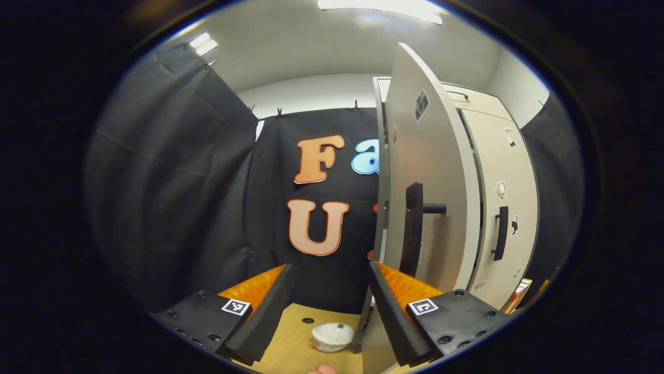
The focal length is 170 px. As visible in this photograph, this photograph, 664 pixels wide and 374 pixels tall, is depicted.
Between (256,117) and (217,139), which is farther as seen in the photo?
(256,117)

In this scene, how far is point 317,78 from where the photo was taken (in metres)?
1.885

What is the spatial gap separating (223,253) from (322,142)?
854mm

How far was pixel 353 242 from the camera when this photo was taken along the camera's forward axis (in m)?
0.768

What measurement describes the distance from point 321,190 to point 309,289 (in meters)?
0.636

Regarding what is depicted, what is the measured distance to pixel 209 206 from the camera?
55.2 cm

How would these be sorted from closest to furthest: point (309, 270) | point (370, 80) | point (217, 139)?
1. point (217, 139)
2. point (309, 270)
3. point (370, 80)

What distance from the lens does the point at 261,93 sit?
2.113 metres

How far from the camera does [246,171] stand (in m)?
0.831

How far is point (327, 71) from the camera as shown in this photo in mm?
1891

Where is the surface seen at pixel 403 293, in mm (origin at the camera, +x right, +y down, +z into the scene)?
(48, 77, 81)

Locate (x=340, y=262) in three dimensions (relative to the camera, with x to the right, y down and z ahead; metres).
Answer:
(0.050, 0.416, 0.763)

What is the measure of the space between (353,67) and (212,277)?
9.141ft

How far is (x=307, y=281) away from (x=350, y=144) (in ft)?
2.974

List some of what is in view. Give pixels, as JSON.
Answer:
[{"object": "floor", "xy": [290, 337]}]

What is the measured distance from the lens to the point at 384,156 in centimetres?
36.6

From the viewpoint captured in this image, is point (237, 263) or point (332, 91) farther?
point (332, 91)

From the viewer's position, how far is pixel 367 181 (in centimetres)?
81.8
